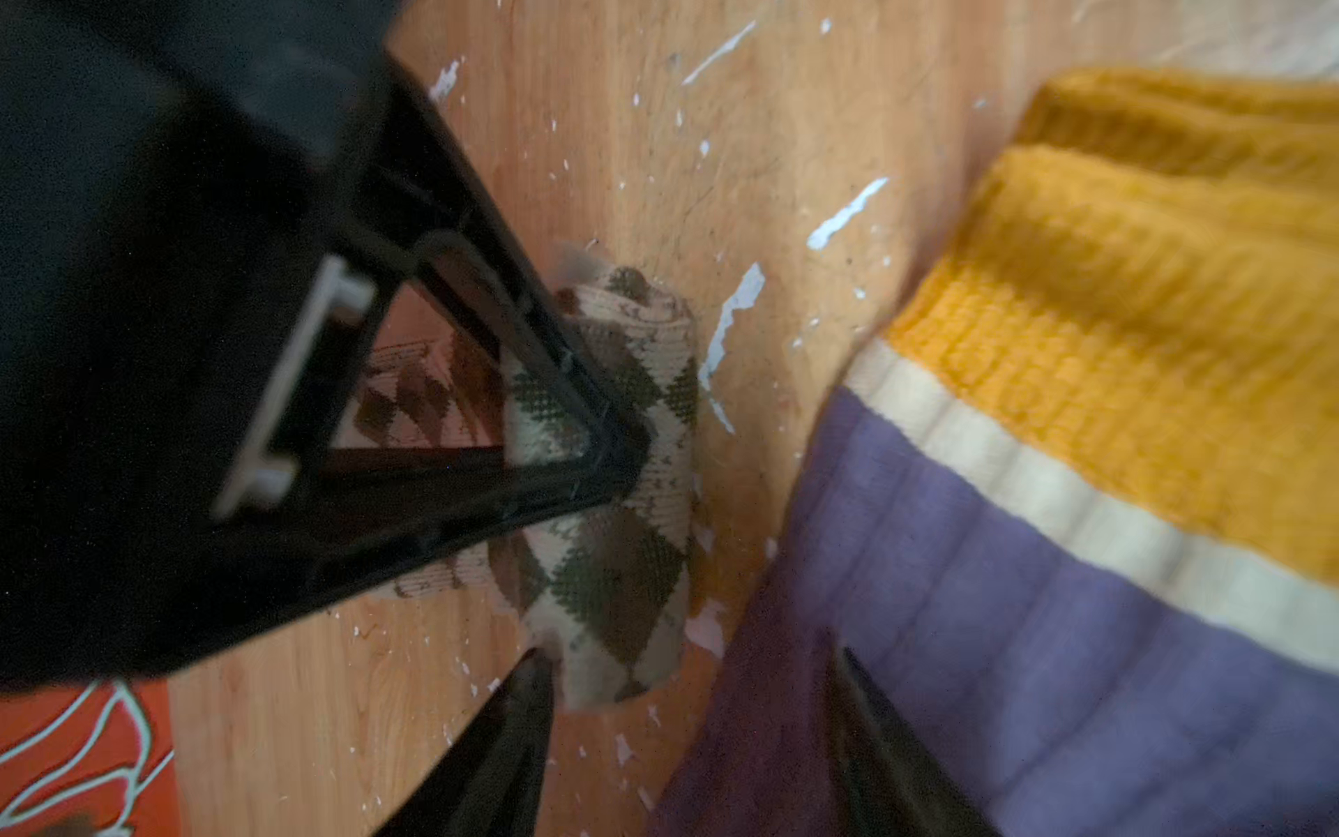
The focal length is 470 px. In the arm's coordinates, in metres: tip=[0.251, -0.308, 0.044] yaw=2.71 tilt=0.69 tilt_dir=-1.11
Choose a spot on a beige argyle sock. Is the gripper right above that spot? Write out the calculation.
Beige argyle sock: pixel (623, 572)
Where the gripper would land: (732, 617)
Gap right in the image ≈ -0.016 m
Gap up in the image ≈ 0.016 m
Image right, in the arm's axes = (cos(yaw), sin(yaw)) = (cos(2.71), sin(2.71)) = (-0.908, 0.418)
Image up, in the arm's axes = (-sin(yaw), cos(yaw)) = (-0.418, -0.908)
Move = gap right · image right + gap up · image up = -0.016 · (-0.908, 0.418) + 0.016 · (-0.418, -0.908) = (0.008, -0.021) m
Goal = tip + move = (0.251, -0.308) + (0.008, -0.021) = (0.259, -0.329) m
Distance to move = √(0.008² + (-0.021)²) = 0.022 m
Lined up (within 0.02 m)? 0.022 ≥ 0.02, so no
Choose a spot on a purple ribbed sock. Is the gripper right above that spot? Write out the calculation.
Purple ribbed sock: pixel (1015, 616)
Where the gripper would land: (732, 617)
Gap right in the image ≈ 0.056 m
Gap up in the image ≈ 0.016 m
Image right, in the arm's axes = (cos(yaw), sin(yaw)) = (cos(2.71), sin(2.71)) = (-0.908, 0.418)
Image up, in the arm's axes = (-sin(yaw), cos(yaw)) = (-0.418, -0.908)
Move = gap right · image right + gap up · image up = 0.056 · (-0.908, 0.418) + 0.016 · (-0.418, -0.908) = (-0.058, 0.009) m
Goal = tip + move = (0.251, -0.308) + (-0.058, 0.009) = (0.193, -0.299) m
Distance to move = √((-0.058)² + 0.009²) = 0.059 m
Lined up (within 0.02 m)? 0.059 ≥ 0.02, so no
